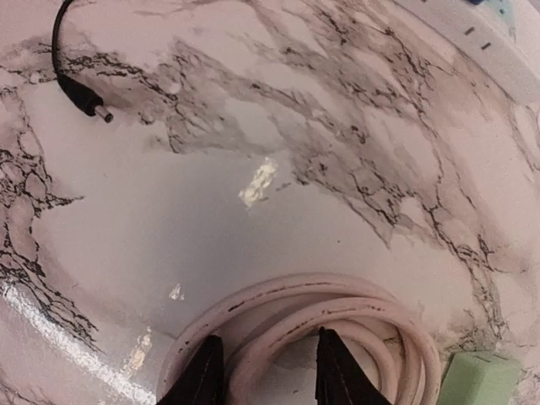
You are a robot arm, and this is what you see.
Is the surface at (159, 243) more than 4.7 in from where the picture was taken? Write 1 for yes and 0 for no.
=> 0
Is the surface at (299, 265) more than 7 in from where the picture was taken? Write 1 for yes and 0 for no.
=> 0
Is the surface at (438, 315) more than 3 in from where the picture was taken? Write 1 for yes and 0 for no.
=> 1
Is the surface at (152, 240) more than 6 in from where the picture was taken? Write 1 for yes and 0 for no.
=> 0
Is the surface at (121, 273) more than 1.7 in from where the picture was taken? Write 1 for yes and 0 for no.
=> 1
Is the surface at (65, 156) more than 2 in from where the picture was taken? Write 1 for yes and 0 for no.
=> 1
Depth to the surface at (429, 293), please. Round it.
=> 4 in
